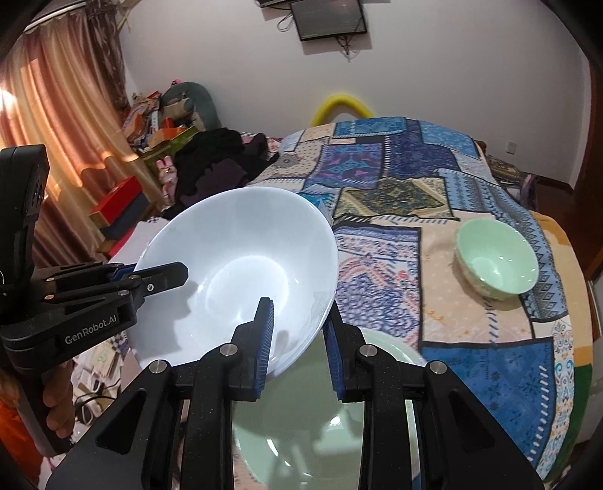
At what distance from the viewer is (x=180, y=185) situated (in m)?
0.695

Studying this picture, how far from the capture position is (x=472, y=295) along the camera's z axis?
0.233 meters

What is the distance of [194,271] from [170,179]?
3.016 feet

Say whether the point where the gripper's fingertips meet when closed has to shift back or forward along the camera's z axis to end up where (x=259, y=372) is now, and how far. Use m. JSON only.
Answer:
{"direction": "back", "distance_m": 0.058}

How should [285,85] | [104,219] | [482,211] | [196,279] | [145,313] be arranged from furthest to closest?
[285,85], [104,219], [482,211], [196,279], [145,313]

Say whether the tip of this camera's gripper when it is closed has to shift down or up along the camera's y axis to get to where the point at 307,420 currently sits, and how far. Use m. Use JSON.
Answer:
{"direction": "down", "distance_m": 0.126}

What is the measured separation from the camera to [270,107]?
133.8 centimetres

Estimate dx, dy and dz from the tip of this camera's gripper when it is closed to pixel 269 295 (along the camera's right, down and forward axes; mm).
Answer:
(-18, -7, 19)

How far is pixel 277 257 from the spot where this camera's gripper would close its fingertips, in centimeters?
4.5

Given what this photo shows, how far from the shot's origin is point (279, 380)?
20.9cm

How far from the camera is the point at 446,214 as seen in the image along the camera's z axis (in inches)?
13.94

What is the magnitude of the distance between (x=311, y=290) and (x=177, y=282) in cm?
8.6

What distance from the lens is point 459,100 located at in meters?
0.916

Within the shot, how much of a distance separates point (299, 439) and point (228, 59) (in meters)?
1.769

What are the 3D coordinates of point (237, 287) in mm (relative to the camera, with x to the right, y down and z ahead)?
(-40, 26, 157)

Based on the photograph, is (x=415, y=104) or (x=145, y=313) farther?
(x=415, y=104)

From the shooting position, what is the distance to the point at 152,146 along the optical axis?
118.2 centimetres

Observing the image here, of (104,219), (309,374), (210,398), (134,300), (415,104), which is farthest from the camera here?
(415,104)

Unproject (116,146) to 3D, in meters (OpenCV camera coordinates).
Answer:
(-1.240, -0.720, 1.147)

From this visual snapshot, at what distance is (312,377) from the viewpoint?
20.8 centimetres

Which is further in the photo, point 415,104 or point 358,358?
point 415,104

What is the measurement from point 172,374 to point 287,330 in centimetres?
7.4

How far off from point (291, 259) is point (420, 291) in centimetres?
19.8

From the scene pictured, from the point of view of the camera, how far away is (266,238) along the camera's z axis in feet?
0.532

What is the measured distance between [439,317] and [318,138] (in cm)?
68.4

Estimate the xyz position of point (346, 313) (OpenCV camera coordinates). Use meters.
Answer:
(0.060, 0.073, 0.258)

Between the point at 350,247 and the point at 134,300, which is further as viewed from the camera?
the point at 350,247
